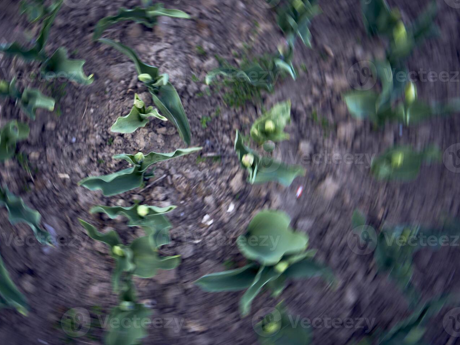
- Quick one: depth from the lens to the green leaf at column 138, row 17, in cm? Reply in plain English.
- That's 93.6 centimeters.
